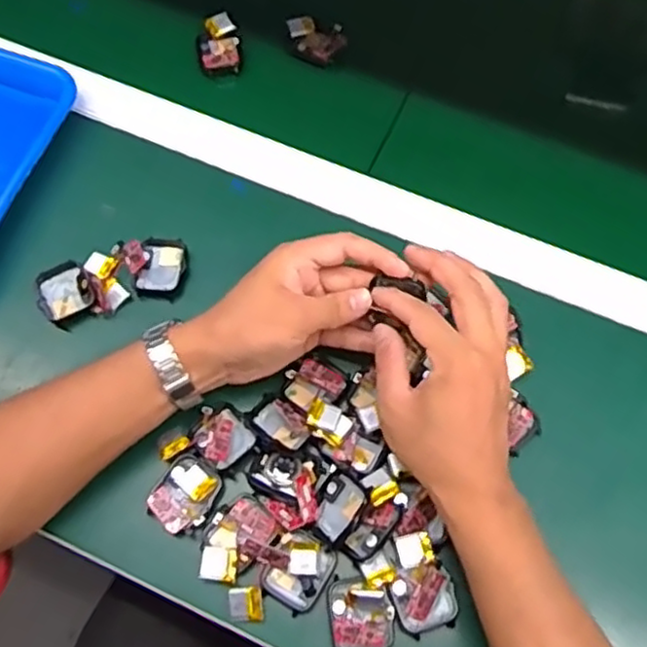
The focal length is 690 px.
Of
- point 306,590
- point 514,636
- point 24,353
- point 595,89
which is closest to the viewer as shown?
point 514,636

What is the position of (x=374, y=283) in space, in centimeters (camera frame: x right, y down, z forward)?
(3.2, -2.5, 43.7)

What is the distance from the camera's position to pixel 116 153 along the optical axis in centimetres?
53.8

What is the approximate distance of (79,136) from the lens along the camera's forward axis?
1.768ft

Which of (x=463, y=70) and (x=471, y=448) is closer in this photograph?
(x=471, y=448)

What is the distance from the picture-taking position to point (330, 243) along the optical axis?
1.413 ft

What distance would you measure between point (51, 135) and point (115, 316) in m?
0.153

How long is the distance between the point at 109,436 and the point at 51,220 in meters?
0.192

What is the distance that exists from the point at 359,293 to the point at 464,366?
0.299ft

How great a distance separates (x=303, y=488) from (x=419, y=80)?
77.5cm

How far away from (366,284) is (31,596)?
0.934 meters

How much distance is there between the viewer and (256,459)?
0.451 meters

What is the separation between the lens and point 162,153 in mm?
544

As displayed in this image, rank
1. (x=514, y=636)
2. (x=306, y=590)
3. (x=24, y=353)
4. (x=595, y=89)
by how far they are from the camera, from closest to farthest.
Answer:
(x=514, y=636) → (x=306, y=590) → (x=24, y=353) → (x=595, y=89)

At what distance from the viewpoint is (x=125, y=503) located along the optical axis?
44.3cm

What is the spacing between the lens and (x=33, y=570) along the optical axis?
3.609 feet

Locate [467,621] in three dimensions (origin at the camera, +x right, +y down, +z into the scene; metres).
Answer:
(0.087, 0.179, 0.413)

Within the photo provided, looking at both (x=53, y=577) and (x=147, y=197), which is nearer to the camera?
(x=147, y=197)

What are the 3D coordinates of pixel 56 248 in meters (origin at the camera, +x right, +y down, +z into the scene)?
(-0.200, -0.056, 0.517)

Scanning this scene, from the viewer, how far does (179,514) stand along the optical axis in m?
0.437

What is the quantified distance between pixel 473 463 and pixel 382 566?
0.316 feet

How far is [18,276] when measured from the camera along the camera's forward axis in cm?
51.3

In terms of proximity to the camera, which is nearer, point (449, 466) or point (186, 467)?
point (449, 466)
